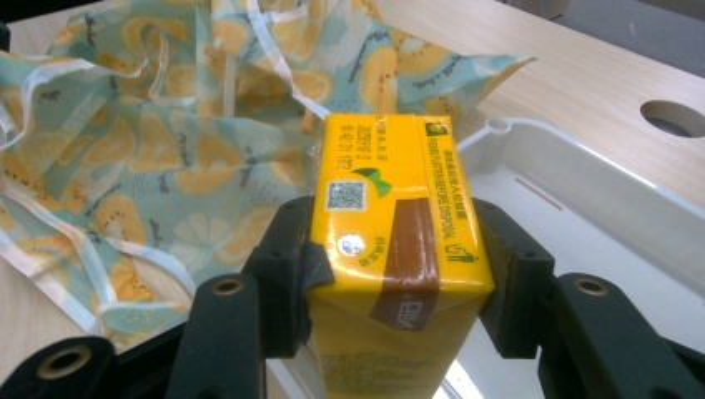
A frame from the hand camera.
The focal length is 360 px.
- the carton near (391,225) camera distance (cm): 8
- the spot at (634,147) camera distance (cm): 27
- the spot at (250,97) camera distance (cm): 28
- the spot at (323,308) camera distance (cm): 8
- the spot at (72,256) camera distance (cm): 20
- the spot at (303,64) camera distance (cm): 20
